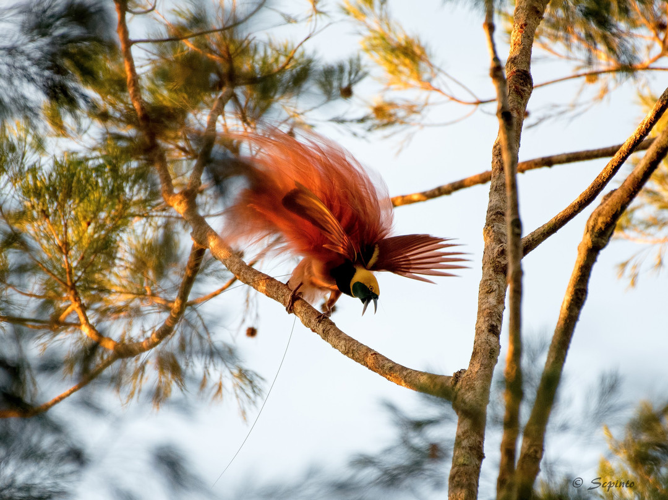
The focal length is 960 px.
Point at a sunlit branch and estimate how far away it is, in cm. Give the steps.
Location: (519, 168)
Edge pixels: (393, 200), (652, 138)
Size in the image = √((652 − 393)² + (200 − 138)²) = 266 px
Real size ≈ 48.0 cm
Depth = focal length × real size ÷ size in the image = 960 × 48.0 ÷ 266 = 173.2 cm
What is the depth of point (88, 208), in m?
1.405
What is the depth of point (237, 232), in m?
1.459
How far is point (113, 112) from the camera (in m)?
1.412
